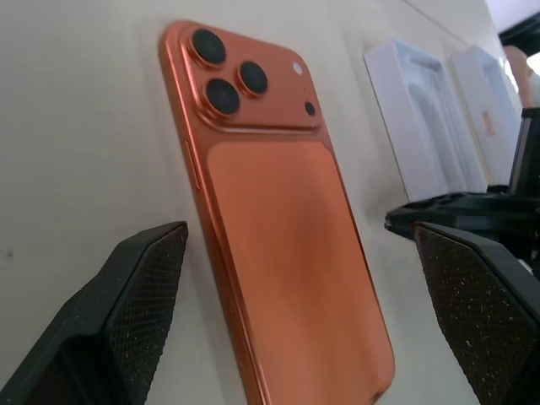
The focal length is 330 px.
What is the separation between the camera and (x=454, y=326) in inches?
3.07

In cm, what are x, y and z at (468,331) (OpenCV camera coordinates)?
(4.4, 2.8, 7.2)

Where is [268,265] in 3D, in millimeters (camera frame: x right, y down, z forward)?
(0, 20, 112)

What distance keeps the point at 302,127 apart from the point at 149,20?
72mm

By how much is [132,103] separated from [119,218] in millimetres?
38

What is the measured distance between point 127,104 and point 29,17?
0.03 meters

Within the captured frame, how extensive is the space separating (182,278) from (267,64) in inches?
3.70

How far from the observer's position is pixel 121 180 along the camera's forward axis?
95 mm

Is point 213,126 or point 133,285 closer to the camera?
point 133,285

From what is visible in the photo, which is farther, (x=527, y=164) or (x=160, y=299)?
(x=527, y=164)

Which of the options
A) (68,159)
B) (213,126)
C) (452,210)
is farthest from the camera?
(452,210)

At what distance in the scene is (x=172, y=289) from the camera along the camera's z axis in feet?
0.28

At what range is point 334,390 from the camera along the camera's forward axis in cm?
11.7

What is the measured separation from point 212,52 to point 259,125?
0.03 metres

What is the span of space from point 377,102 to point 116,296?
21.3cm

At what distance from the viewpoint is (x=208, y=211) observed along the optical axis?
107mm

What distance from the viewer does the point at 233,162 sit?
11.5cm

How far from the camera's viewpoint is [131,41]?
0.11m

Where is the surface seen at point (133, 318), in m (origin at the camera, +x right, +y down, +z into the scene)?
(-0.026, 0.022, 0.064)

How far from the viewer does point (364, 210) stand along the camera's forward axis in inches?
7.00

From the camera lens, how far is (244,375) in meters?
0.10

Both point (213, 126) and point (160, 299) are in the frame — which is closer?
point (160, 299)

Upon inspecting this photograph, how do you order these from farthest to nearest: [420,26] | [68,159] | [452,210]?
[420,26] > [452,210] > [68,159]
